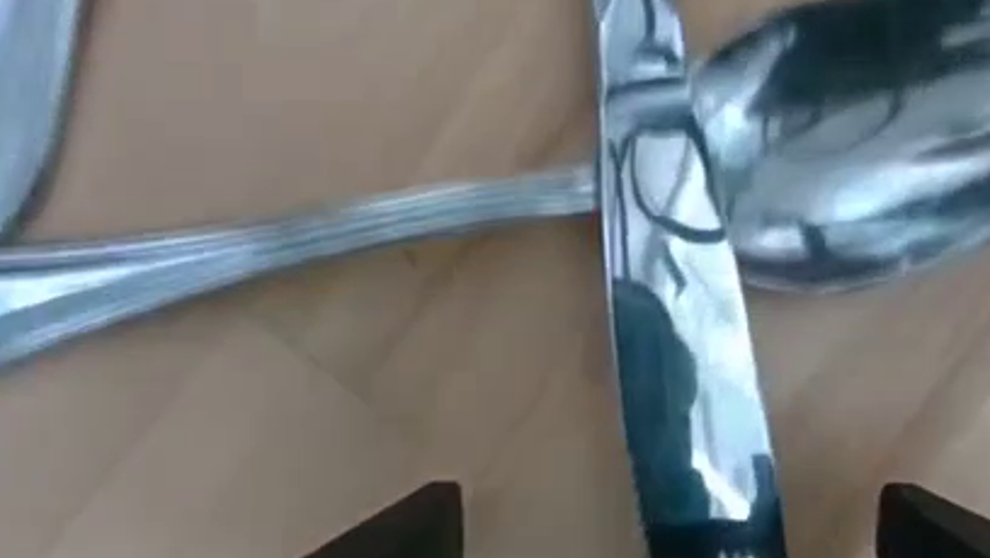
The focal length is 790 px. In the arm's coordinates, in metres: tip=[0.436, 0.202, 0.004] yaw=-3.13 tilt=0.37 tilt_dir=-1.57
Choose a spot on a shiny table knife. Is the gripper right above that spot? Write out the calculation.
Shiny table knife: at (695, 464)
Spot straight below the gripper: (667, 523)
Error right in the picture ≈ 0.002 m
Error up in the picture ≈ 0.009 m
Picture right, in the arm's axes = (cos(yaw), sin(yaw)) = (cos(-3.13), sin(-3.13)) = (-1.000, -0.012)
Picture up, in the arm's axes = (-sin(yaw), cos(yaw)) = (0.012, -1.000)
Move = error right × picture right + error up × picture up = 0.002 × (-1.000, -0.012) + 0.009 × (0.012, -1.000) = (-0.002, -0.009) m
Target = tip + move = (0.436, 0.202) + (-0.002, -0.009) = (0.434, 0.193) m
Length of the move = √((-0.002)² + (-0.009)²) = 0.009 m
Lined up (within 0.02 m)? 0.009 < 0.02, so yes
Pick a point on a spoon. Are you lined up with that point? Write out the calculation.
Spoon: at (884, 124)
Spot straight below the gripper: (667, 523)
Error right in the picture ≈ 0.026 m
Error up in the picture ≈ 0.052 m
Picture right, in the arm's axes = (cos(yaw), sin(yaw)) = (cos(-3.13), sin(-3.13)) = (-1.000, -0.012)
Picture up, in the arm's axes = (-sin(yaw), cos(yaw)) = (0.012, -1.000)
Move = error right × picture right + error up × picture up = 0.026 × (-1.000, -0.012) + 0.052 × (0.012, -1.000) = (-0.025, -0.052) m
Target = tip + move = (0.436, 0.202) + (-0.025, -0.052) = (0.411, 0.150) m
Length of the move = √((-0.025)² + (-0.052)²) = 0.058 m
Lined up (within 0.02 m)? 0.058 ≥ 0.02, so no
